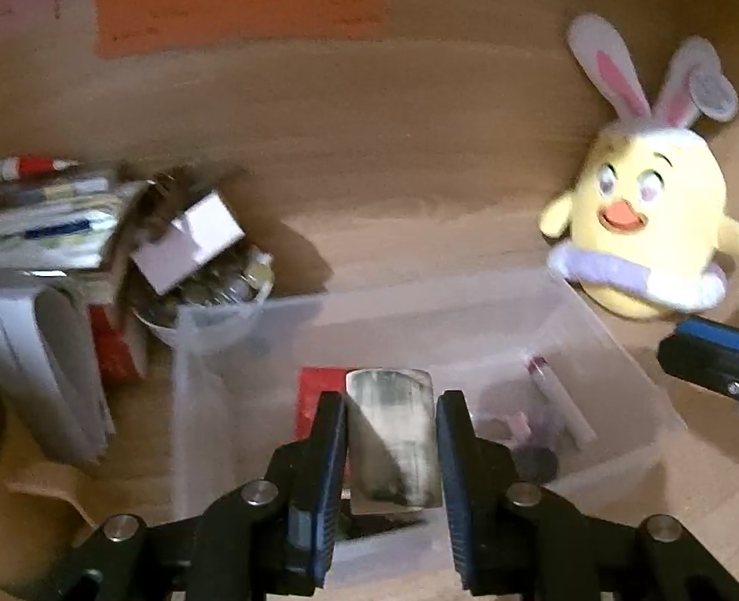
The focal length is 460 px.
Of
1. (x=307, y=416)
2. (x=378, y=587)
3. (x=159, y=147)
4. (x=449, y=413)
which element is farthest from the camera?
(x=159, y=147)

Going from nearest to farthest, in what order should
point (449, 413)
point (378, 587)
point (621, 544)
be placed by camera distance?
point (621, 544), point (449, 413), point (378, 587)

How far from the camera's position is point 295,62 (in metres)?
0.300

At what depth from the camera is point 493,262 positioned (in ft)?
1.488

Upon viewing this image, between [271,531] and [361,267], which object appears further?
[361,267]

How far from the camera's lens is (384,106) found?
34.1 centimetres

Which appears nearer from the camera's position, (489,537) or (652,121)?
(489,537)

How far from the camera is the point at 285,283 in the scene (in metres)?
0.408

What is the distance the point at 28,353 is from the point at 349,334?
19.8cm

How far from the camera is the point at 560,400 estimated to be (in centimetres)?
29.9

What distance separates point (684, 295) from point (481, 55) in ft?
0.834

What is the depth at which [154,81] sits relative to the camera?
0.905 ft

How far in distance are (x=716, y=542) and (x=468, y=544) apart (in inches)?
11.01

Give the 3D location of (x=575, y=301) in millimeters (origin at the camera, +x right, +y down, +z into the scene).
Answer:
(139, 1, 292)

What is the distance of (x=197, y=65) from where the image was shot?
0.280m

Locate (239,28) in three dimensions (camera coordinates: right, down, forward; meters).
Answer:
(-0.093, -0.188, 0.273)

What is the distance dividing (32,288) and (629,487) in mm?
359

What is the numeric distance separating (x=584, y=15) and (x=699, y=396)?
34.2 centimetres

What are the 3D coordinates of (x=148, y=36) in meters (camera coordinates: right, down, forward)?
(-0.155, -0.179, 0.255)

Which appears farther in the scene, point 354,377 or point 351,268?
point 351,268

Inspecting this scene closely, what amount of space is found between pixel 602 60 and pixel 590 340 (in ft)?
0.814

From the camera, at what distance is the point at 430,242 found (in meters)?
0.432

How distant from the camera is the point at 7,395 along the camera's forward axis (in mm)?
196
